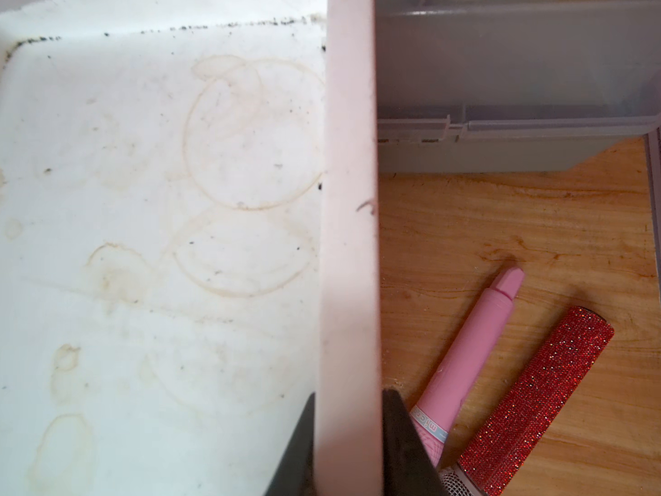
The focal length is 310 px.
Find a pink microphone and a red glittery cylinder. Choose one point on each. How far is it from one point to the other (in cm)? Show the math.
Pink microphone: pixel (433, 413), depth ≈ 28.3 cm
Red glittery cylinder: pixel (506, 438), depth ≈ 27.2 cm
Difference across the image ≈ 6.4 cm
Depth difference = 28.3 - 27.2 = 1.1 cm
Distance = √(difference across the image² + depth difference²) = √(6.4² + 1.1²) = 6.5 cm
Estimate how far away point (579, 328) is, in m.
0.29
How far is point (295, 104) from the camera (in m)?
0.12
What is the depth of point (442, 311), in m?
0.34
